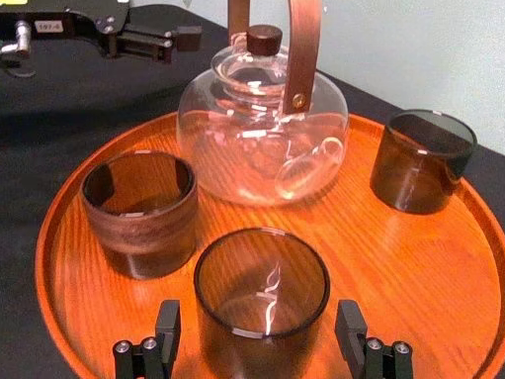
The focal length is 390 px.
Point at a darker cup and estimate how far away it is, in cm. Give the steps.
Location: (411, 178)
Edges: (397, 209), (441, 113)
Apparent size = sqrt((441 - 397)^2 + (209 - 113)^2) = 106 px
Actual size: about 8.5 cm
Distance from the camera = focal length * actual size / apparent size = 390 * 8.5 / 106 = 31.3 cm
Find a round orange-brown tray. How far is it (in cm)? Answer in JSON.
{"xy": [431, 280], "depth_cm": 25.8}
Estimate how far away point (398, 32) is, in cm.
43.2
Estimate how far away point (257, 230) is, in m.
0.212
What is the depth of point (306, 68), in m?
0.239
